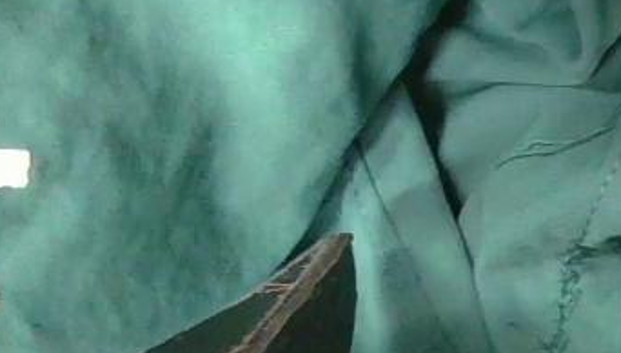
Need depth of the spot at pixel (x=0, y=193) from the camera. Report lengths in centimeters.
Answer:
16.3 centimeters
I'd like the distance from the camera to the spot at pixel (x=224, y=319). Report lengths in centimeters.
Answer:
10.8 centimeters
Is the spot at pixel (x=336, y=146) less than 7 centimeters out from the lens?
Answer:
no
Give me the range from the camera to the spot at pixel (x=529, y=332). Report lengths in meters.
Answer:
0.132 meters
